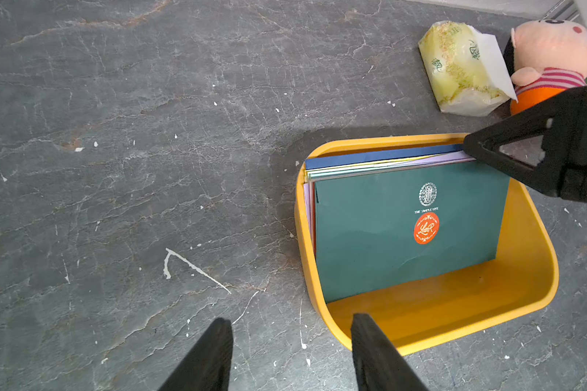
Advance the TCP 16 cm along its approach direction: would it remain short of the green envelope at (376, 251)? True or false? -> false
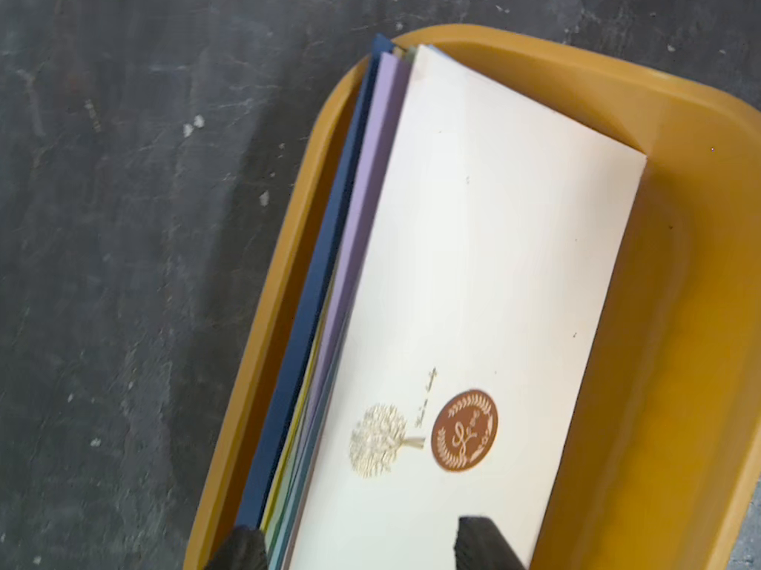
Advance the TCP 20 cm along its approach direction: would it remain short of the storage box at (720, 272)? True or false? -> false
